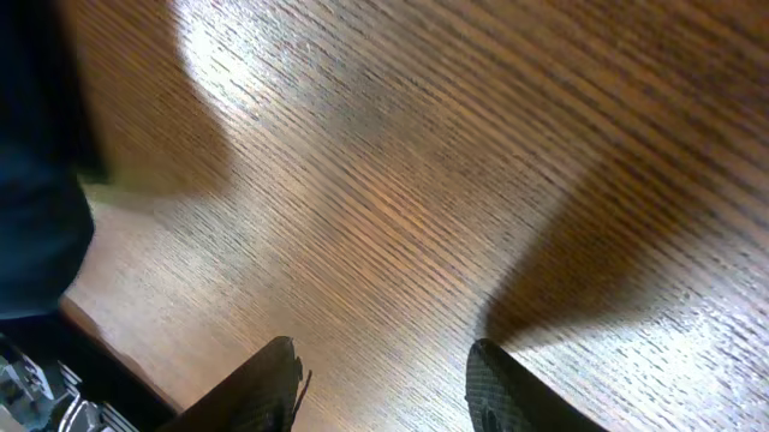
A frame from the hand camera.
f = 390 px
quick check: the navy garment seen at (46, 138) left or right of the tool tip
The side of the gripper that the navy garment seen at (46, 138) is on is the left.
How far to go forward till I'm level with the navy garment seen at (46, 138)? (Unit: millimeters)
Moving straight along its axis, the tool tip reaches the level of the navy garment seen at (46, 138) after 55 mm.
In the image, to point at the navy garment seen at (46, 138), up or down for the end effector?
For the jaws to point directly at the navy garment seen at (46, 138), the camera frame direction is up.
